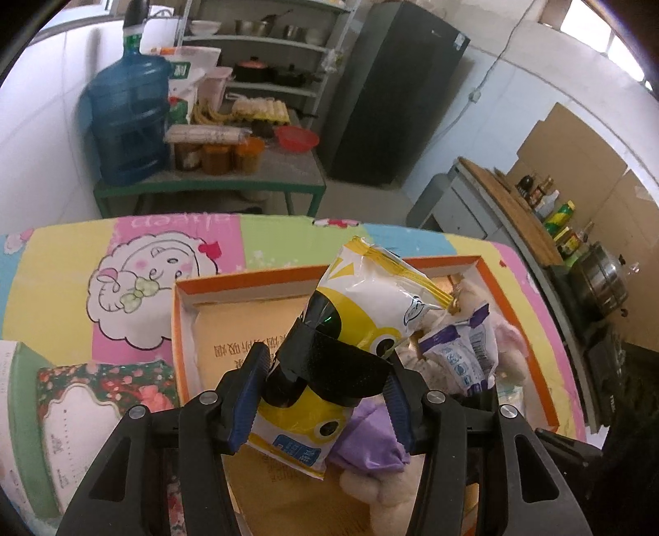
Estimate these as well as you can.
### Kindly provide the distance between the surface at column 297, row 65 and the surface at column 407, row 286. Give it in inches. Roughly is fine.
Straight line: 82 inches.

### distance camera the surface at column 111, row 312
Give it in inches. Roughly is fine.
Somewhere near 5 inches.

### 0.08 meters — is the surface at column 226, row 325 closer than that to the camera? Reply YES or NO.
NO.

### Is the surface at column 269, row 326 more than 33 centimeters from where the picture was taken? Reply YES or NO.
NO.

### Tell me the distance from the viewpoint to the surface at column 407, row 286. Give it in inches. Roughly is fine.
4 inches or so.

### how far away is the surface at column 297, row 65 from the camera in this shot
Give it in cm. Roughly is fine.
139 centimeters.

